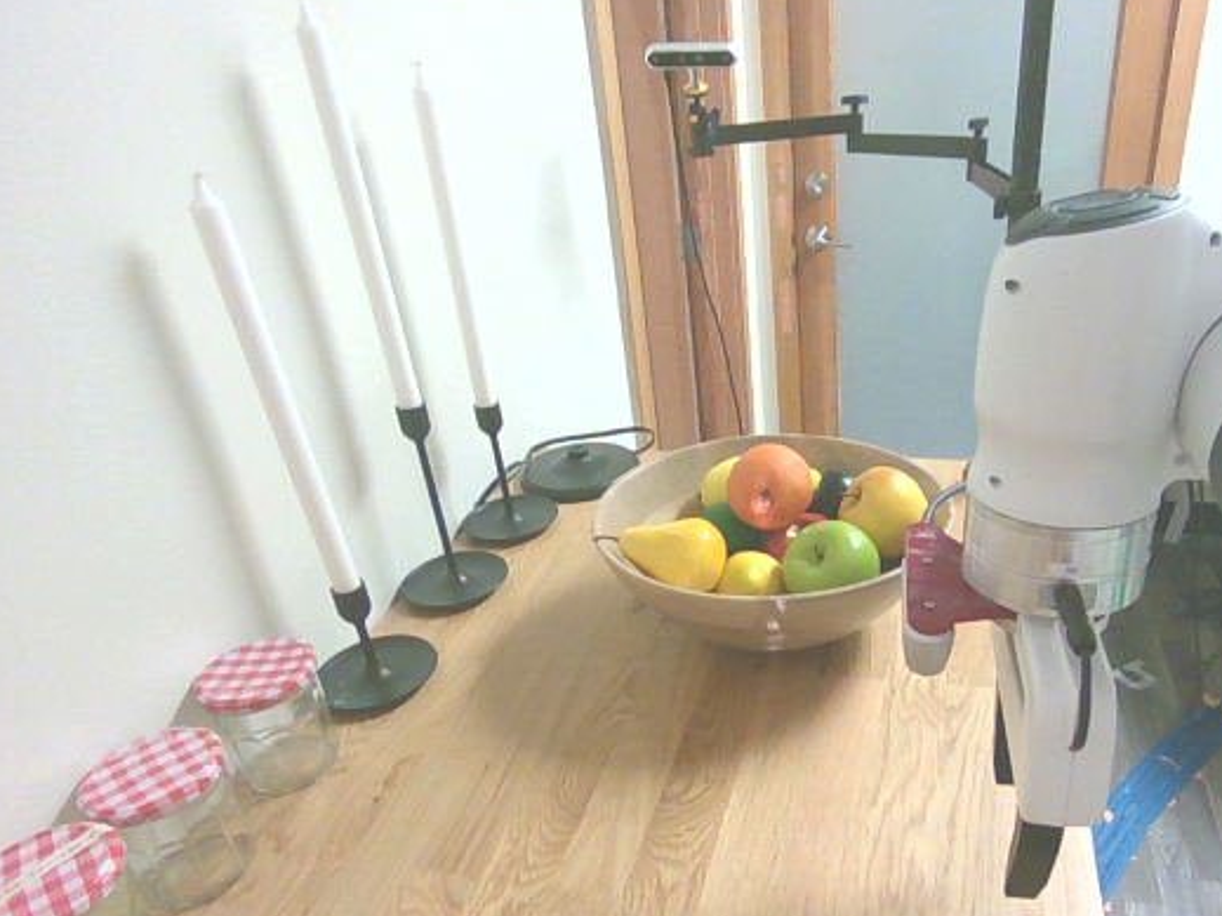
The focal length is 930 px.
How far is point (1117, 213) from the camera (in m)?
0.364
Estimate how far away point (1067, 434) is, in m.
0.386
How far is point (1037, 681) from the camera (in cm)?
39.5
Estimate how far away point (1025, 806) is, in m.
0.411
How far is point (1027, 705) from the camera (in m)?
0.406
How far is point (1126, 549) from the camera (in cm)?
41.2
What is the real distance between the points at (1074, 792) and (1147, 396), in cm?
17.0
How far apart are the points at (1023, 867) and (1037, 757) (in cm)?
12.2
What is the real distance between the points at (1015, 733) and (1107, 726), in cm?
5.8
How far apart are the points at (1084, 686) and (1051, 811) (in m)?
0.067
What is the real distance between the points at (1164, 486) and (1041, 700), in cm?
11.4
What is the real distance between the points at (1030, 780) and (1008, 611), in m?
0.086
